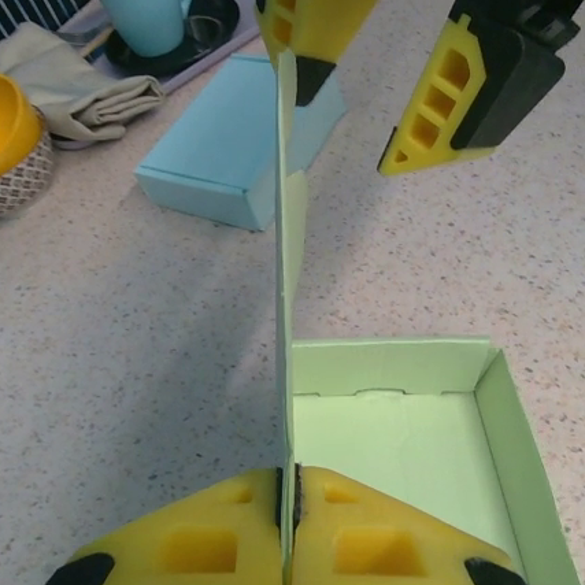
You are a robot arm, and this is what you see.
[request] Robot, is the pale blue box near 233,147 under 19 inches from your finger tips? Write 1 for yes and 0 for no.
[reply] 1
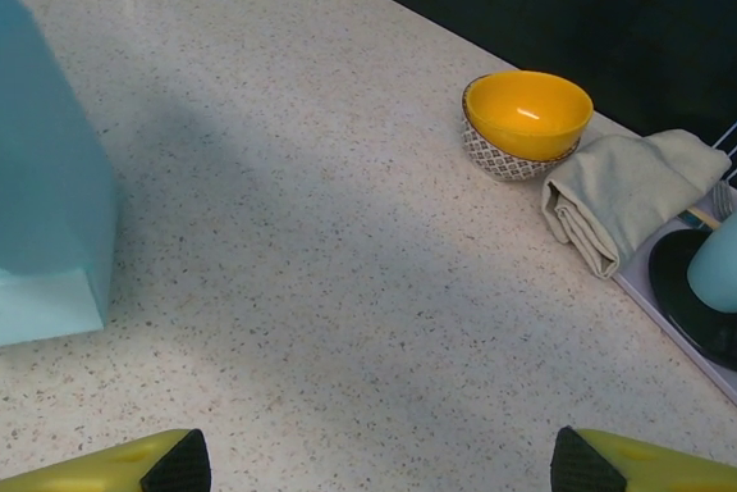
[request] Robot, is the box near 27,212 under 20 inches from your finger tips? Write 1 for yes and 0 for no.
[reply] 1
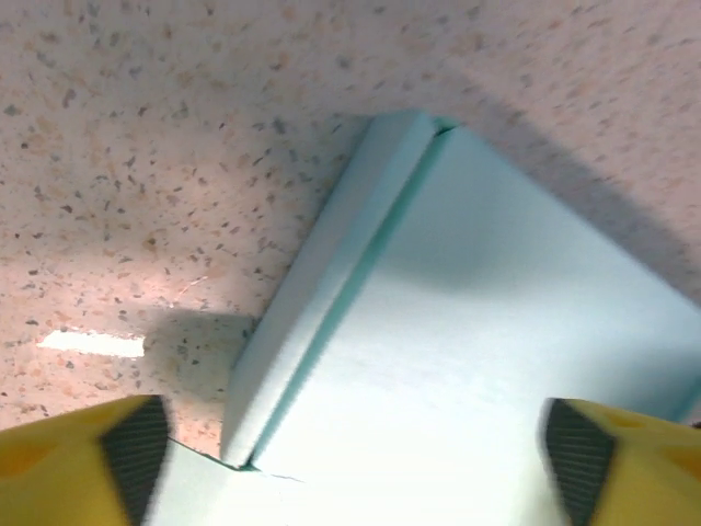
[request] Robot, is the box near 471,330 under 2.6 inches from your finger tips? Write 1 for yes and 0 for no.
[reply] 1
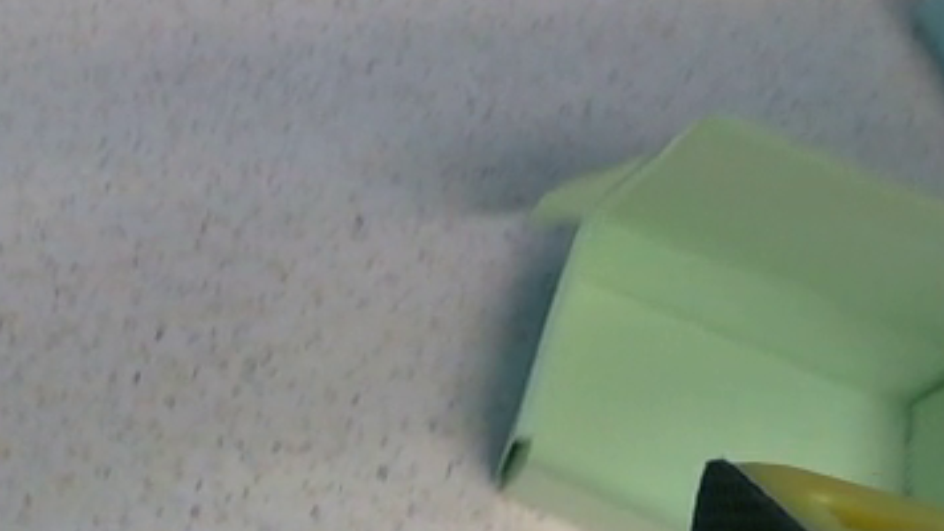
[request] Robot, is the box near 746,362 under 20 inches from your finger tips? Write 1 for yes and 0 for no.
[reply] 1
